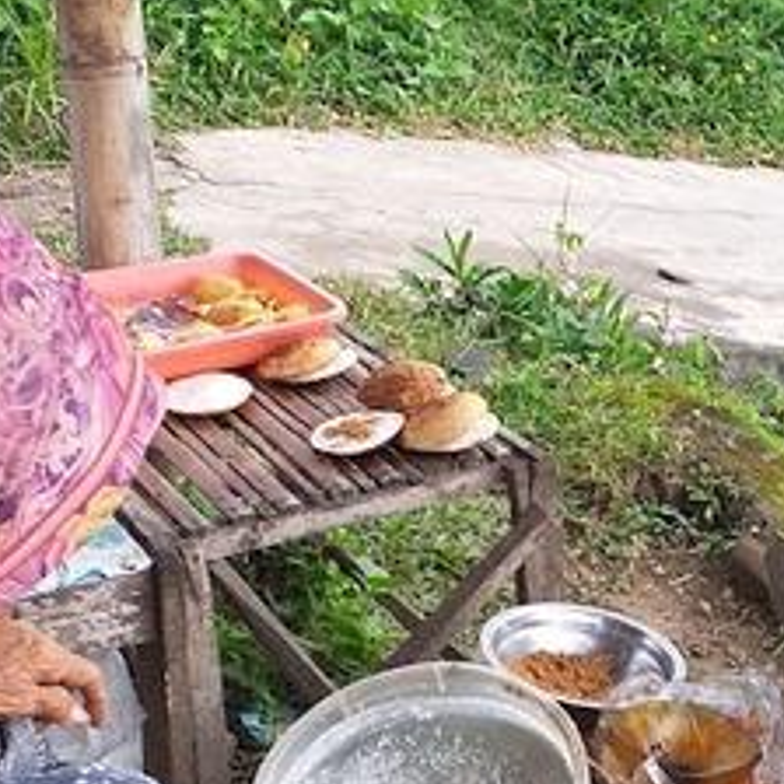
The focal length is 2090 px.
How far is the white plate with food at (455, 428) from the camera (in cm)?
327.5
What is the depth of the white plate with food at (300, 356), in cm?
352.7
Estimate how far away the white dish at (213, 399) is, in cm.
339.8
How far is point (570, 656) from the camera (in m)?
3.611
